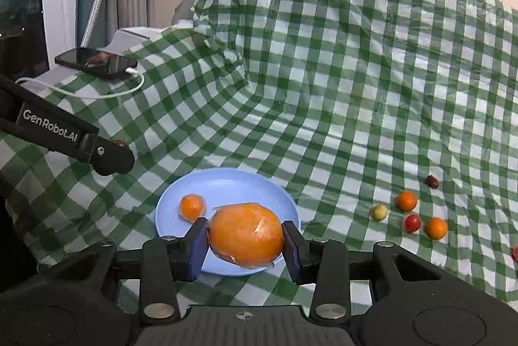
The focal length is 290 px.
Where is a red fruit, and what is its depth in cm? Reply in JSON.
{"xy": [411, 221], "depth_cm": 40.3}
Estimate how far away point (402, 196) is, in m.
0.453
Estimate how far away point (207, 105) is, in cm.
62.2
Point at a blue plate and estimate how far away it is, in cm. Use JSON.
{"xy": [221, 186], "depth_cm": 45.8}
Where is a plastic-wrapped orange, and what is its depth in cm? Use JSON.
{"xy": [247, 231], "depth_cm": 12.2}
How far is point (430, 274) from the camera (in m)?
0.067
